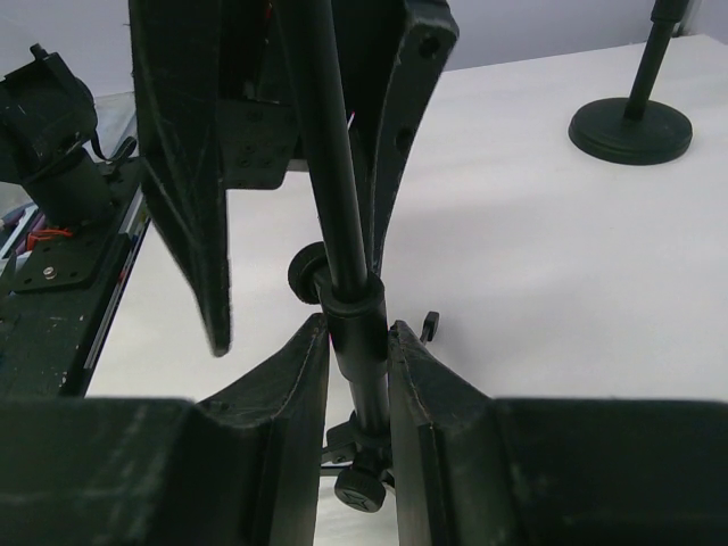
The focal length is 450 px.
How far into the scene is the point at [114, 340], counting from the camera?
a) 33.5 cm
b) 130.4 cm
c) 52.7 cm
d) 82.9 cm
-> a
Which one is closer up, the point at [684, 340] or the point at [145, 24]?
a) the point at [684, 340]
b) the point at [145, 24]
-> b
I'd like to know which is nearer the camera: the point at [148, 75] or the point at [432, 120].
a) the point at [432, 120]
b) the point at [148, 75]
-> b
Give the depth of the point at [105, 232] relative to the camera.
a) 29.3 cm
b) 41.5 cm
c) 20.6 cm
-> b
